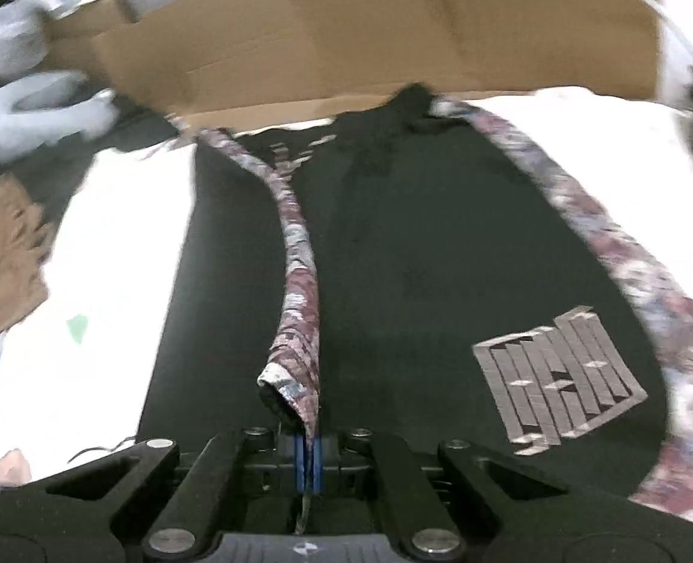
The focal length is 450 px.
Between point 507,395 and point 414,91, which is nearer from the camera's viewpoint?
point 507,395

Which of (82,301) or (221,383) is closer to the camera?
(221,383)

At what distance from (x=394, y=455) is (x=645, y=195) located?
352 millimetres

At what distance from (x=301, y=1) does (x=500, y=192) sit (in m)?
0.394

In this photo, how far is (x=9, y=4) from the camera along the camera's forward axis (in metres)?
0.543

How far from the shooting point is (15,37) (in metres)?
0.569

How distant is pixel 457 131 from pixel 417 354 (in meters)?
0.242

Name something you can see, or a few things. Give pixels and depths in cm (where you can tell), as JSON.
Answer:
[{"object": "plush toy", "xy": [24, 108]}, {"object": "grey logo", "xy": [560, 379], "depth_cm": 24.4}]

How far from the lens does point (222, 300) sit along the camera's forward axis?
0.372m

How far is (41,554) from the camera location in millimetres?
41

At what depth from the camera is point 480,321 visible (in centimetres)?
28.6

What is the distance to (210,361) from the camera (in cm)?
33.5

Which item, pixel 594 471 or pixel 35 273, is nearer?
pixel 594 471

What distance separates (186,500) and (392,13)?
1.864 feet

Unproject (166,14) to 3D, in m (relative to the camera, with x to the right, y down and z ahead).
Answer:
(-0.286, -0.450, 0.603)

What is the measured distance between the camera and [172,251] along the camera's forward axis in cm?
46.4

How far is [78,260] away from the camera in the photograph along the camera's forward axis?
1.644ft

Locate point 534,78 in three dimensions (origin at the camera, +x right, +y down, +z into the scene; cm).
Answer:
(23.0, -24.5, 46.7)
